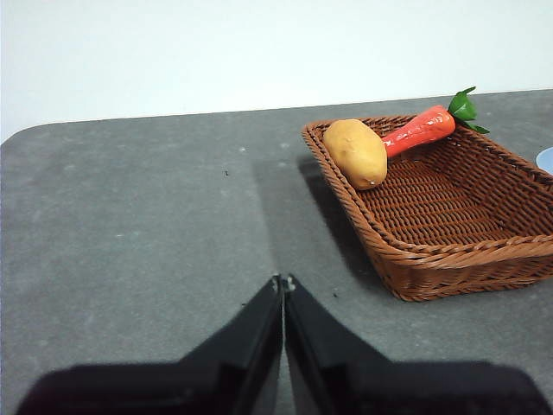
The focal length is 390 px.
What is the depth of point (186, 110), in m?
0.731
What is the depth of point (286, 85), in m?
0.747
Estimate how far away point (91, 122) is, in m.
0.695
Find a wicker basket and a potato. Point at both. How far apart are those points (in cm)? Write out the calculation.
Wicker basket: pixel (458, 220), depth: about 38.6 cm
Potato: pixel (356, 147), depth: about 40.6 cm
Gap across the image: about 12.1 cm
Depth gap = 40.6 - 38.6 = 2.0 cm
Distance = sqrt(gap across the image^2 + depth gap^2) = sqrt(12.1^2 + 2.0^2) = 12.3 cm
